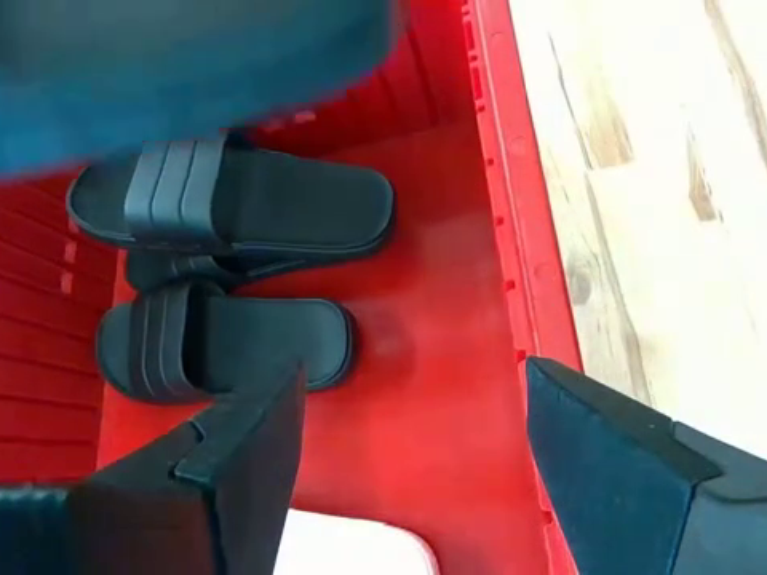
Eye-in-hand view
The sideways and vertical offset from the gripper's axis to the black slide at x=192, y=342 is 171 millimeters left and 138 millimeters down.
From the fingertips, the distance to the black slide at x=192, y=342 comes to 380 millimeters.
